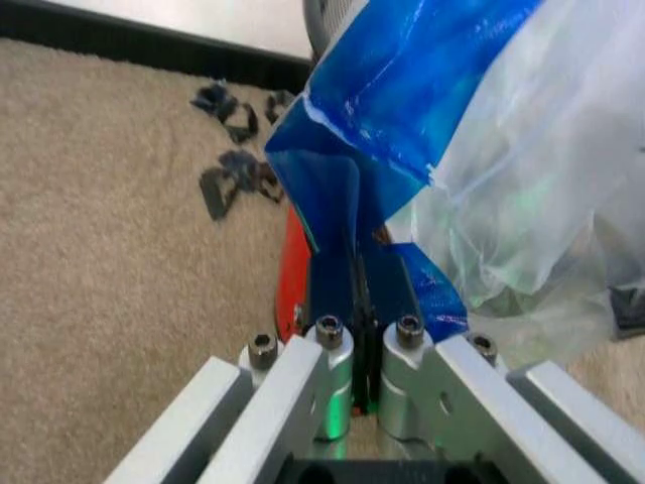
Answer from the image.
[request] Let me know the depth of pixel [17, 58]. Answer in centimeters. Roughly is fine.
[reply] 43 centimeters
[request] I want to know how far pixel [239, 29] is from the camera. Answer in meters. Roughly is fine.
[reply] 0.47 meters
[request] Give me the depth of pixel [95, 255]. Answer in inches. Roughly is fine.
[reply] 14 inches
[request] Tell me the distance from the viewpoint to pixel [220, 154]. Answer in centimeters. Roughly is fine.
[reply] 45 centimeters
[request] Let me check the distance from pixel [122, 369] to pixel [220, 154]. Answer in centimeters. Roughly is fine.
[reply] 24 centimeters
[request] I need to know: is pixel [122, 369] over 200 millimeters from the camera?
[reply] yep
